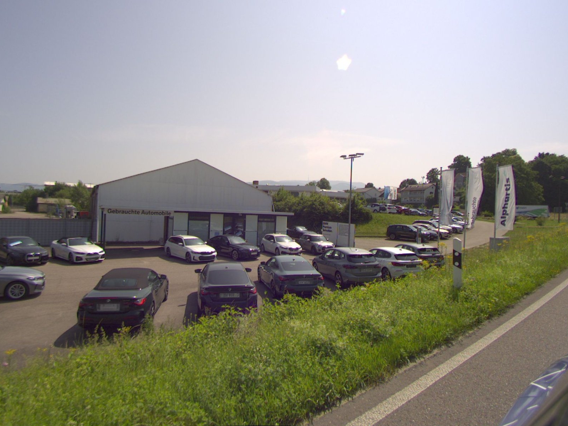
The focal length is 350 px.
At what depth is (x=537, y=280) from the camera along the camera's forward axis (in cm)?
754

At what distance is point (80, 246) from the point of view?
790 inches

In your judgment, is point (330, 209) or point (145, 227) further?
point (330, 209)

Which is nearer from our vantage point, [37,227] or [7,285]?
[7,285]

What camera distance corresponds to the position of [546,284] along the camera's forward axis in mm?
7675

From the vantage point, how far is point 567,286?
7.55m

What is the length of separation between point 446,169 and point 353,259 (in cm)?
1261

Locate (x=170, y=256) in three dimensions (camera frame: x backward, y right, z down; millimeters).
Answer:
(-23233, -7648, 2838)

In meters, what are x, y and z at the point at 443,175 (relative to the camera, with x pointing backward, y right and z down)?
(-24.11, 10.50, -2.42)

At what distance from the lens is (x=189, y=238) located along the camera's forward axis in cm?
2251

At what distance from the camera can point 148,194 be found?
31174 millimetres

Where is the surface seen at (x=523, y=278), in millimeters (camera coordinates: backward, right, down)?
(-7368, 4725, 1256)

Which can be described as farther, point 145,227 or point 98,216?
point 145,227

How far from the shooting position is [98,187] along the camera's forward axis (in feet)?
95.5

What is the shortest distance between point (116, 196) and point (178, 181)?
5549mm

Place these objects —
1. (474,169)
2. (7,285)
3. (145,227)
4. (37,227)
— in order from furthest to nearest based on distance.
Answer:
(145,227) > (37,227) > (474,169) > (7,285)

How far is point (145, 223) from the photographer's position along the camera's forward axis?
31.1 meters

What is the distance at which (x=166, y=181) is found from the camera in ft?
105

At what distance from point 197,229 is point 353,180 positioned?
1264 centimetres

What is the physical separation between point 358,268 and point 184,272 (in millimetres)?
8705

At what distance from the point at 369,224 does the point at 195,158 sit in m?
23.2

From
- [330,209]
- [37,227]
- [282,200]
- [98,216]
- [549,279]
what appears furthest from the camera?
[282,200]

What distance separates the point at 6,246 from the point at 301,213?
3570 cm
